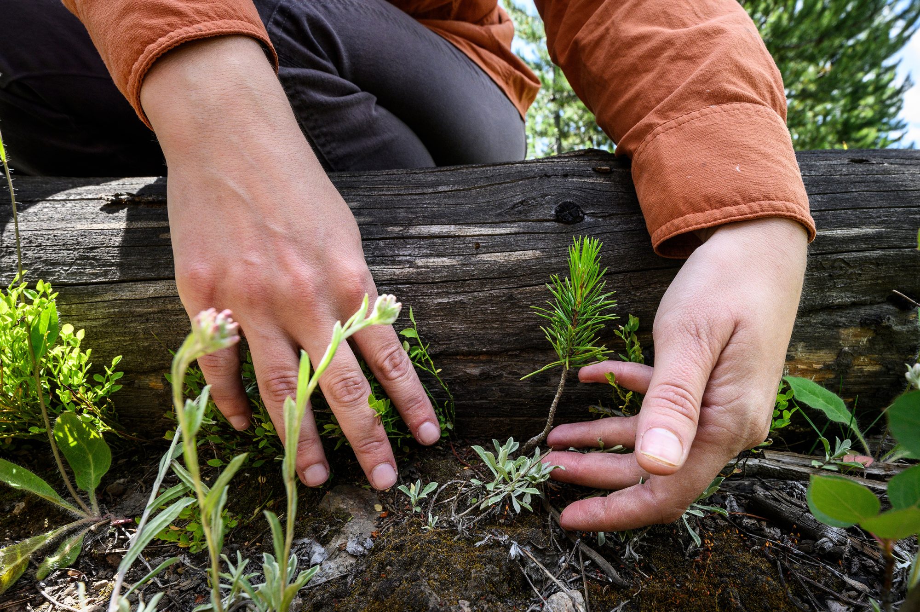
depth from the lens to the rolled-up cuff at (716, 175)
About 30 centimetres

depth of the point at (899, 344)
About 37 centimetres

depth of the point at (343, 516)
About 30 centimetres

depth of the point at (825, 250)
About 37 centimetres

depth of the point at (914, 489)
About 19 centimetres

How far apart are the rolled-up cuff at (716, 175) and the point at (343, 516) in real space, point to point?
About 27 centimetres

